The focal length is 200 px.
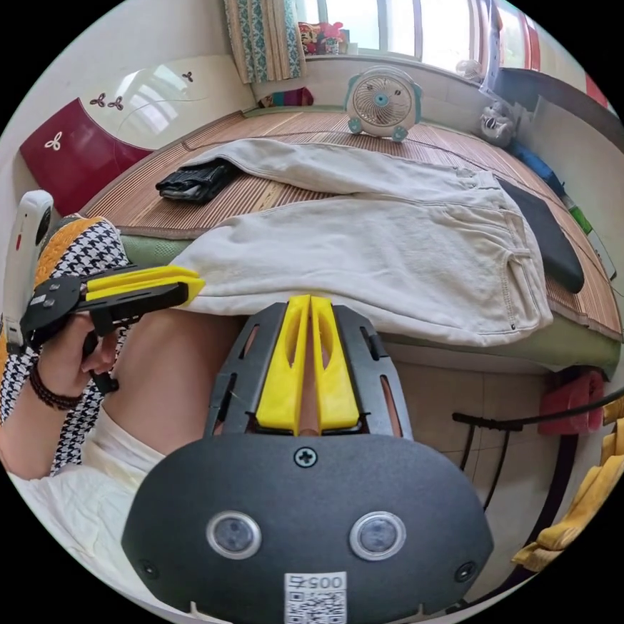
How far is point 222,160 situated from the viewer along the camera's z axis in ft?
1.624

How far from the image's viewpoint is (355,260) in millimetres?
337

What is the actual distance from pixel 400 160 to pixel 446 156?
12.75 inches

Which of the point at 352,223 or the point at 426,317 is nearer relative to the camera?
the point at 426,317

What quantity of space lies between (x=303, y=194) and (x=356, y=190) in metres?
0.133

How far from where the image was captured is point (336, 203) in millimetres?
409

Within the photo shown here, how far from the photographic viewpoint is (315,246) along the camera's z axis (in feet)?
1.179

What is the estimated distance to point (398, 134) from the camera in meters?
0.599

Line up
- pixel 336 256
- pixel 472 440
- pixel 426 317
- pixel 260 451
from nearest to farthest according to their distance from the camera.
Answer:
pixel 260 451
pixel 426 317
pixel 336 256
pixel 472 440

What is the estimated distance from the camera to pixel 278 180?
0.475 meters

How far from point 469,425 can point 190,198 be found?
1361mm

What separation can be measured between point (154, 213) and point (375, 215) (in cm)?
70.3

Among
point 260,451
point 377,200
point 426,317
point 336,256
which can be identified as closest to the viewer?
point 260,451

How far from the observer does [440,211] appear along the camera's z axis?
0.353 m

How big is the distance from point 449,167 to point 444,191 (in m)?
0.224

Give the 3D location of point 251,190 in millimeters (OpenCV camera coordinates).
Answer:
(-168, -332, 477)

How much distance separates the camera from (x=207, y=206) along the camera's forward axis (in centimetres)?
48.0

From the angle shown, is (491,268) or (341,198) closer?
(491,268)

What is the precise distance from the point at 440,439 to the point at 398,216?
85.9 cm

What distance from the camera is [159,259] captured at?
0.457m

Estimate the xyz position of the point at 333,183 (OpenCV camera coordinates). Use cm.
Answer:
(5.3, -31.2, 42.7)

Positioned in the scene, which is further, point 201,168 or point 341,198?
point 201,168

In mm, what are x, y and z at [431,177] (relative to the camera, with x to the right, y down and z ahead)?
(361, -402, 454)
